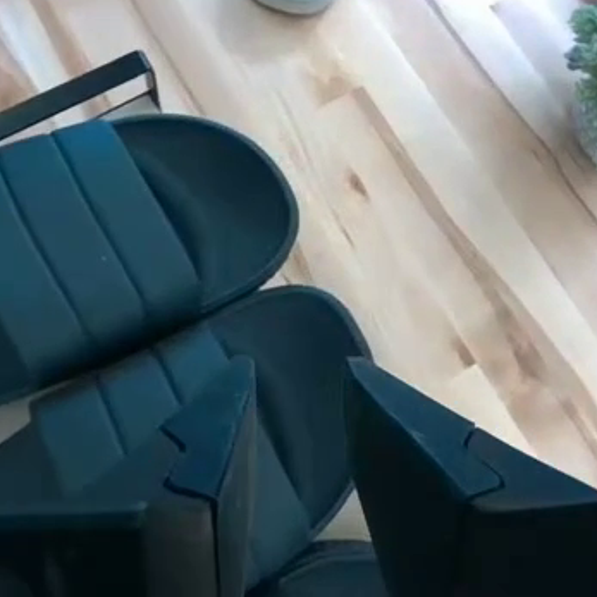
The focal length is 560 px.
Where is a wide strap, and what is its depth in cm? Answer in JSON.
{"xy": [80, 264], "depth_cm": 18.8}
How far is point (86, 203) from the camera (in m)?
0.195
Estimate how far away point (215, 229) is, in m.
0.233
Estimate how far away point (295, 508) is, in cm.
19.8
